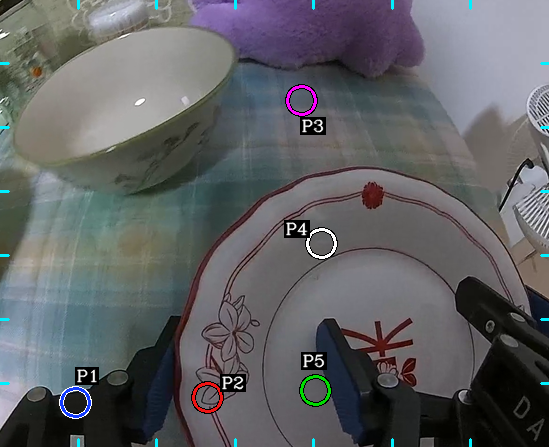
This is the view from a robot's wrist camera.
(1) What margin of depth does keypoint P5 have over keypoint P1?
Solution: 53 millimetres behind.
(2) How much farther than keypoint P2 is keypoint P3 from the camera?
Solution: Keypoint P3 is farther by 131 millimetres.
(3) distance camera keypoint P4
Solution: Approximately 131 millimetres.
